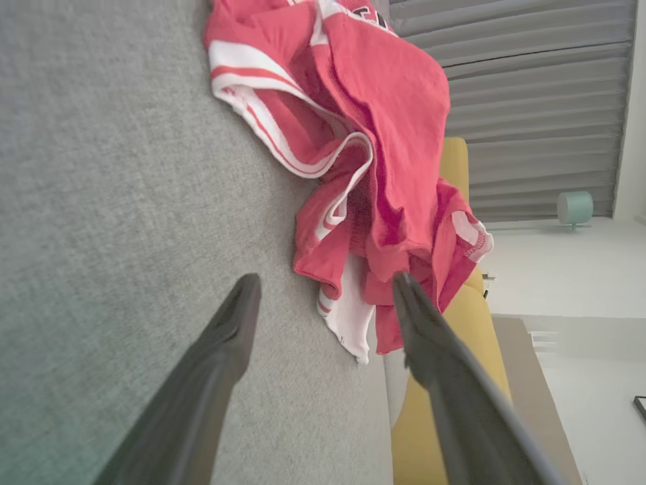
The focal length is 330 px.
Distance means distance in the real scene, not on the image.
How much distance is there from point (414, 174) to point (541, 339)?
6.736ft

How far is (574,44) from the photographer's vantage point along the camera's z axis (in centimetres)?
285.5

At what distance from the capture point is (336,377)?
0.24 m

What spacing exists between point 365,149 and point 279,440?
0.16 meters

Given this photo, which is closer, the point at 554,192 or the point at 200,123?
the point at 200,123

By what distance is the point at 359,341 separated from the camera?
0.900 feet

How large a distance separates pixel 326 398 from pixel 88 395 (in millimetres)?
168

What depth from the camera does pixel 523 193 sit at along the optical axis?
11.063ft

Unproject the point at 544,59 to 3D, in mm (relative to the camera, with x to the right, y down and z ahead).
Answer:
(2000, -1657, 2959)

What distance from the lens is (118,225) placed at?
0.301 ft

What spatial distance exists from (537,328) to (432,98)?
6.758 ft

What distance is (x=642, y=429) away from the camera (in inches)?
52.70

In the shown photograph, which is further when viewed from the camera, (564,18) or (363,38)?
(564,18)

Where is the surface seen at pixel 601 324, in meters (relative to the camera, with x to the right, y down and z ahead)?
(1.522, 0.445, 1.723)

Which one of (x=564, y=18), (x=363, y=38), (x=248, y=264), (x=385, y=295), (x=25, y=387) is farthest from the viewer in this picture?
(x=564, y=18)

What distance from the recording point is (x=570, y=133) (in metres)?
3.08

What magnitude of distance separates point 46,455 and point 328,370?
17.4cm

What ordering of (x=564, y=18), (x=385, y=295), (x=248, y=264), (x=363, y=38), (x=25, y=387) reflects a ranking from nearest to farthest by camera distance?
(x=25, y=387) < (x=248, y=264) < (x=363, y=38) < (x=385, y=295) < (x=564, y=18)

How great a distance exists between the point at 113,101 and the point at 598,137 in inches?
159.79

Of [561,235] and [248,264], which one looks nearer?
[248,264]

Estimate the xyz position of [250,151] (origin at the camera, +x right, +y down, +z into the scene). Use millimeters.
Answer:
(-33, -41, 150)

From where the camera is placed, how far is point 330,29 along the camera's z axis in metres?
0.18

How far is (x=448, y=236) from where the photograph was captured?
234 millimetres
